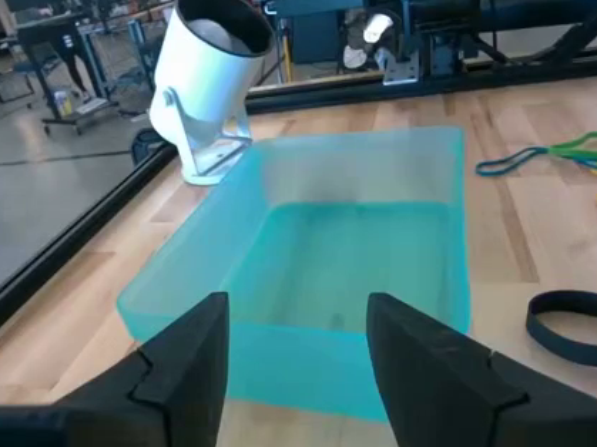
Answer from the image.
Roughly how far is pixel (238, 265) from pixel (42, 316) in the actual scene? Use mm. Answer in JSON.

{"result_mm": 143}

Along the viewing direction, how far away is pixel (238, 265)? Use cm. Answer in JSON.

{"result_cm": 34.5}

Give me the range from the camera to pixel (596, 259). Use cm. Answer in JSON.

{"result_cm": 26.7}

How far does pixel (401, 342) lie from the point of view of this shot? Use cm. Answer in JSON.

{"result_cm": 8.7}

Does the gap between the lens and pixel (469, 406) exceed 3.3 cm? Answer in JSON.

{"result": true}

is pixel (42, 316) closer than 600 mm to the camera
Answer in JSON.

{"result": true}

